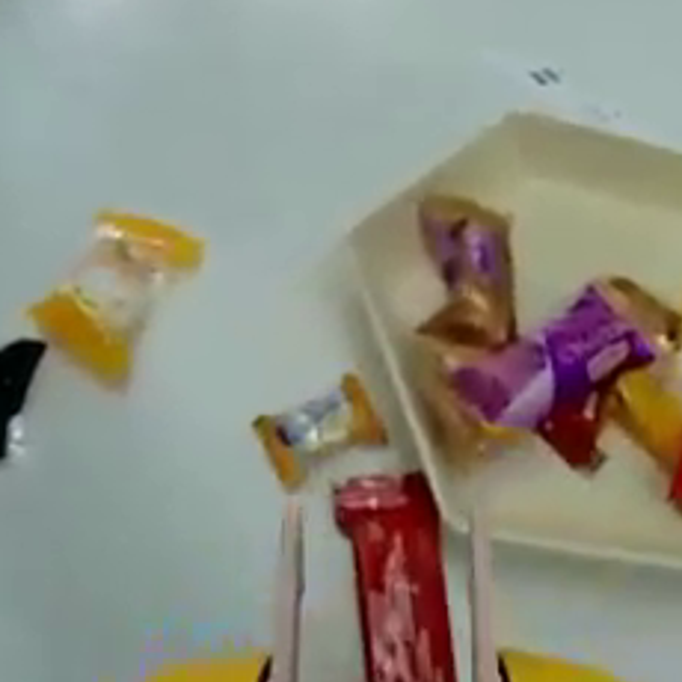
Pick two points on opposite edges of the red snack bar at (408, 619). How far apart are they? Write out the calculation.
True size ≈ 2.7 cm
Edge pixels: (359, 624), (448, 615)
Size in pixels = √((448 − 359)² + (624 − 615)²) = 89 px
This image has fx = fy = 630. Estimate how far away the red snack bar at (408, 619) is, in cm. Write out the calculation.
Distance = focal length × true size / size in pixels = 630 × 2.7 / 89 = 19.1 cm
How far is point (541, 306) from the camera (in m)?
0.247
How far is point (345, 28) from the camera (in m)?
0.365
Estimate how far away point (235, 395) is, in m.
0.227
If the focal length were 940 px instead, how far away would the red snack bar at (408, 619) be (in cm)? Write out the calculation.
Distance = focal length × true size / size in pixels = 940 × 2.7 / 89 = 28.5 cm
